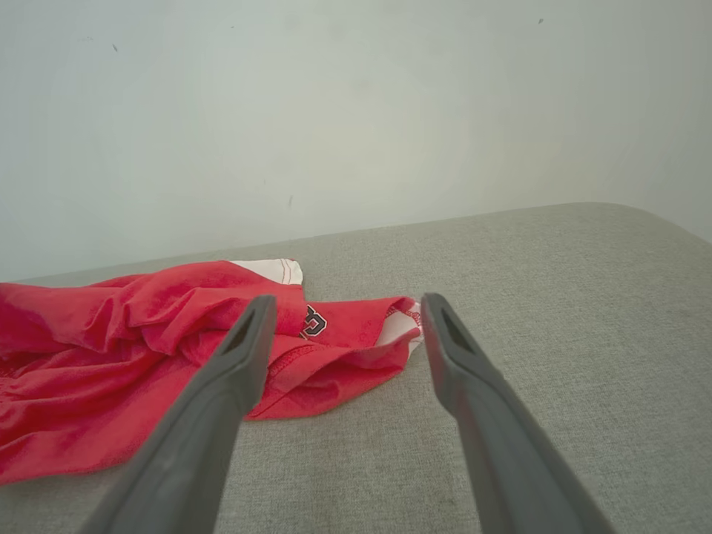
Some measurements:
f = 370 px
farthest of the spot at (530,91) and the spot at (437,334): The spot at (530,91).
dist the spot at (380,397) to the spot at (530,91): 19 inches.
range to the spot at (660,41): 18 inches.
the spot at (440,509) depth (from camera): 6 inches.
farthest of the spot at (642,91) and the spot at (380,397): The spot at (642,91).
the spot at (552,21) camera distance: 18 inches.
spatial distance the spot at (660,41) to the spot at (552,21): 6 inches.
